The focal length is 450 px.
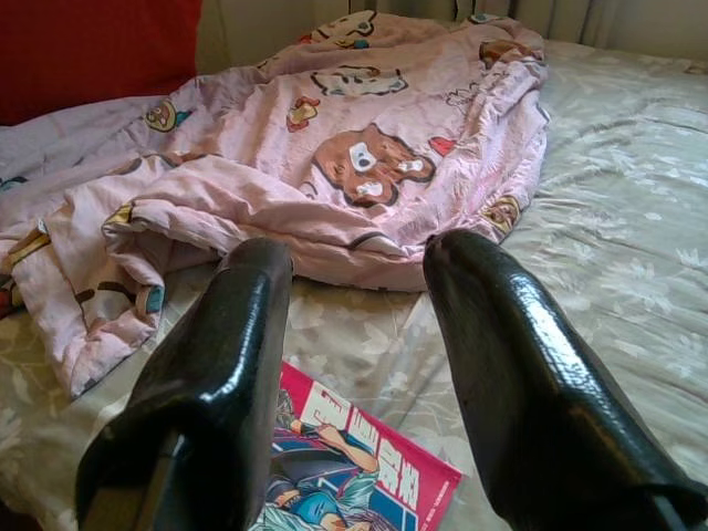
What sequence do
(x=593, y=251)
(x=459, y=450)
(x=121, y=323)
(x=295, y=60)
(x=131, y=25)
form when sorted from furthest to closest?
(x=295, y=60)
(x=131, y=25)
(x=593, y=251)
(x=121, y=323)
(x=459, y=450)

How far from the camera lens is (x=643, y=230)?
0.649 meters

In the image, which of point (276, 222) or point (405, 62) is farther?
point (405, 62)

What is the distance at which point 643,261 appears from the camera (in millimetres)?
601

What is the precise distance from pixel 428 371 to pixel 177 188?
360 mm

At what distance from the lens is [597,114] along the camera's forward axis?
3.037 ft

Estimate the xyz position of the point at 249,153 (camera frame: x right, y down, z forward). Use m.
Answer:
(-0.172, -0.179, 0.740)

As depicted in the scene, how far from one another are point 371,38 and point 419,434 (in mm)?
1053

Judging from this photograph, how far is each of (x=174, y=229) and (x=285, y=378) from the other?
21.1 centimetres

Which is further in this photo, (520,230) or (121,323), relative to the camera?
(520,230)

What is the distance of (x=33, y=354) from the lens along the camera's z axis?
47.7 centimetres

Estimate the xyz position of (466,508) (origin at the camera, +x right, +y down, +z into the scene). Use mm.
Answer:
(93, 204, 369)

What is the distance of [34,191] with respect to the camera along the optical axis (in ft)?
2.110

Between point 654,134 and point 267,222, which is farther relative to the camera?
point 654,134

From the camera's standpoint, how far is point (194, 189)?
0.541 m

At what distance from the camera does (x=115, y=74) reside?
0.815m

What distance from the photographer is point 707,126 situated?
0.883m

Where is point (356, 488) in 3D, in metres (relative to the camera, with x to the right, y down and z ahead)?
(0.003, 0.187, 0.370)

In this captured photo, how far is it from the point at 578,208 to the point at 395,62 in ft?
1.932

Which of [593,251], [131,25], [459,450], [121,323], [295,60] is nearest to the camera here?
[459,450]

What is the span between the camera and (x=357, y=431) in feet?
1.339

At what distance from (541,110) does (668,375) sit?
56.3 centimetres

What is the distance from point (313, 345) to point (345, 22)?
41.49 inches
